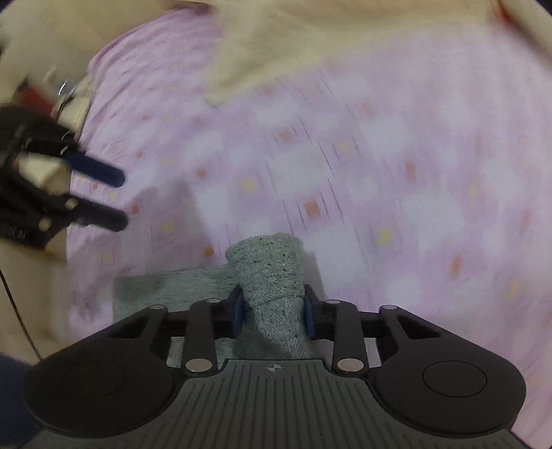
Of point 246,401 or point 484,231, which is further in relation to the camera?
point 484,231

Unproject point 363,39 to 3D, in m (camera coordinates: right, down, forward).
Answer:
(0.108, -0.226, 0.230)

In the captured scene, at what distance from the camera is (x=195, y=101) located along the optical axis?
27.9 centimetres

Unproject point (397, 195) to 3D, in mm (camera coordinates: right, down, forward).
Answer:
(96, -26, 182)

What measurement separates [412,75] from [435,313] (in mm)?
246

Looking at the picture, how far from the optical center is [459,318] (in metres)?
0.134

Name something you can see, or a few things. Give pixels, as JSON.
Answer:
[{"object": "pants", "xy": [272, 276]}]

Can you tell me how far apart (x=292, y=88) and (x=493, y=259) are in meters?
0.247

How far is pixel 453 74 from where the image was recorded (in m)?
0.207

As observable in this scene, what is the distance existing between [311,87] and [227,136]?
0.332 feet

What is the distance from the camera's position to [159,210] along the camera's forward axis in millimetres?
236

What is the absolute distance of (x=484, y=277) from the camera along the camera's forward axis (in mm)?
138

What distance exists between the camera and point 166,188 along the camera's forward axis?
24.3 cm

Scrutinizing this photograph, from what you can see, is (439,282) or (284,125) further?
(284,125)

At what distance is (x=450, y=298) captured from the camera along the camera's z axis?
142 mm

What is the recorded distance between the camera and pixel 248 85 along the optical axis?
0.259 m

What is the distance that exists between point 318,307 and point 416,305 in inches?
3.76
